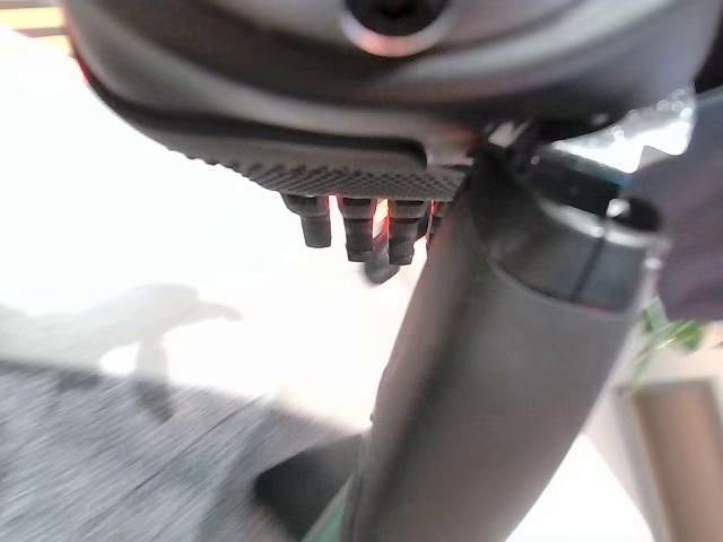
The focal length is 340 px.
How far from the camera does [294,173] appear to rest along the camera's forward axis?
73 millimetres

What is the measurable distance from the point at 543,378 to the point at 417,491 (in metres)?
0.039

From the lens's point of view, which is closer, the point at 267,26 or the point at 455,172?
the point at 267,26

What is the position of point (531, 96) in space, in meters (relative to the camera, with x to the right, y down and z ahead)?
(0.021, -0.026, 0.048)

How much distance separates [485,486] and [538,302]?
4.1cm

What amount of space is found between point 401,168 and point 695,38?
45mm

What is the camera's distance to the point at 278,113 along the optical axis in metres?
0.054

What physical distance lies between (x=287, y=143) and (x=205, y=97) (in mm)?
14

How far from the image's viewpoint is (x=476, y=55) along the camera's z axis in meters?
0.044

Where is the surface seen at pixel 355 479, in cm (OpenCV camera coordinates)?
(-0.6, 5.3, 9.4)

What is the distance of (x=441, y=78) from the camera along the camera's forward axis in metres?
0.047

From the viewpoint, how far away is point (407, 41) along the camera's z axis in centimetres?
4.4

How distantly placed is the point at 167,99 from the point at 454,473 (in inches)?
3.29

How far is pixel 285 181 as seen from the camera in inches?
3.07

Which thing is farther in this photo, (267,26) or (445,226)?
(445,226)

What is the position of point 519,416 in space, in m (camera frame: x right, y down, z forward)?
(0.025, 0.023, 0.061)

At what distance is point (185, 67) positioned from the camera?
4.8cm

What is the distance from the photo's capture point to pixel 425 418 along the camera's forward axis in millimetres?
66

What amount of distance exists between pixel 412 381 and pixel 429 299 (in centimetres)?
1.6

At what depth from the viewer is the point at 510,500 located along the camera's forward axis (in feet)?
0.227

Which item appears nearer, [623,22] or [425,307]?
[623,22]
